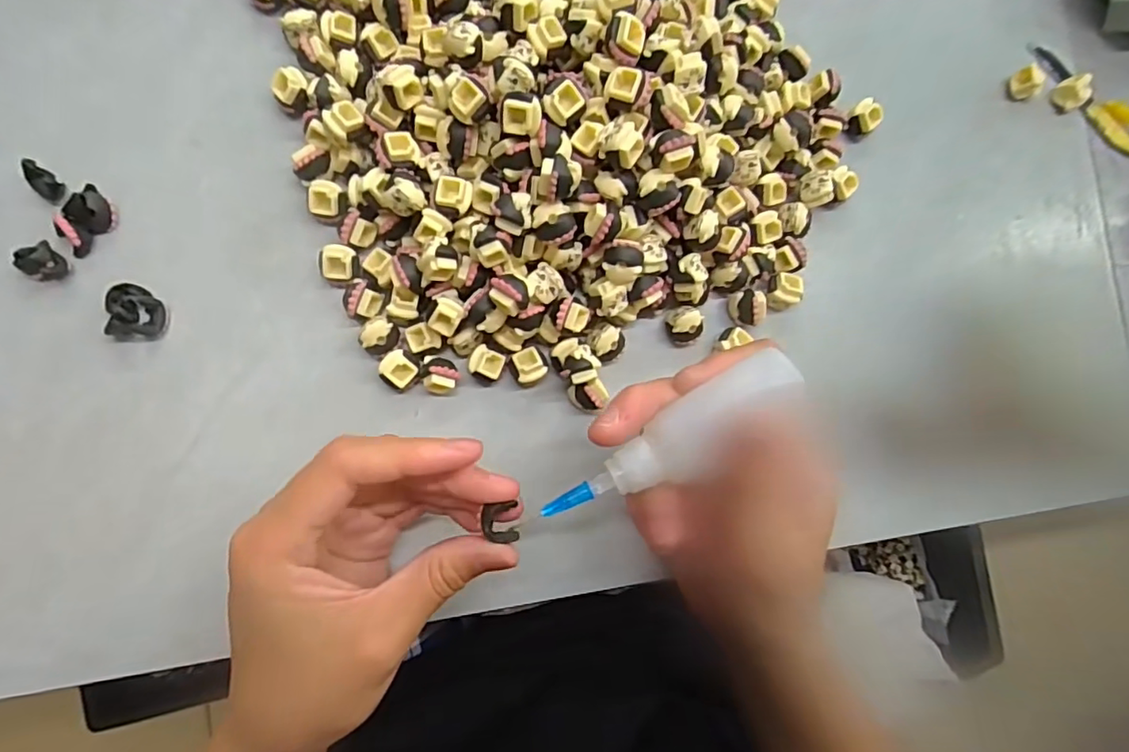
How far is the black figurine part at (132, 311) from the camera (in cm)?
23.1
